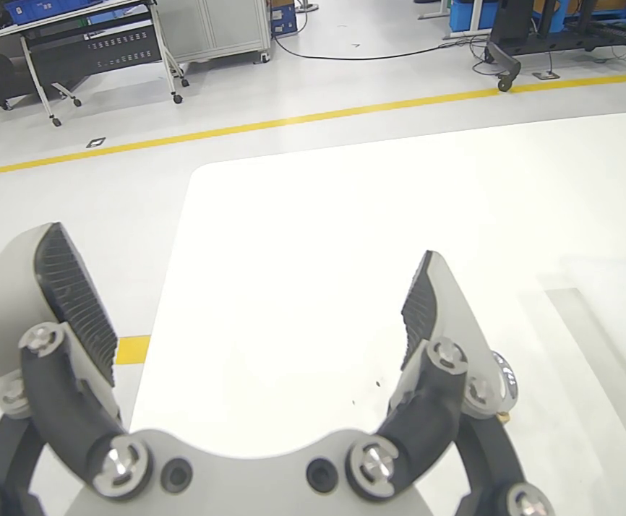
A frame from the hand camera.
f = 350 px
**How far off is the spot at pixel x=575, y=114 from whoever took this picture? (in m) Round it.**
1.80 m

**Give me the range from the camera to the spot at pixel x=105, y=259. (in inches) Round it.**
52 in

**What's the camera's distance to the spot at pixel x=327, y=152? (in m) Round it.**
0.51 m

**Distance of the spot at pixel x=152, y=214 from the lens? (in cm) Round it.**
150 cm

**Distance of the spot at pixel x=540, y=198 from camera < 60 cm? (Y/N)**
Y

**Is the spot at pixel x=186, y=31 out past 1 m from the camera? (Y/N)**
Y

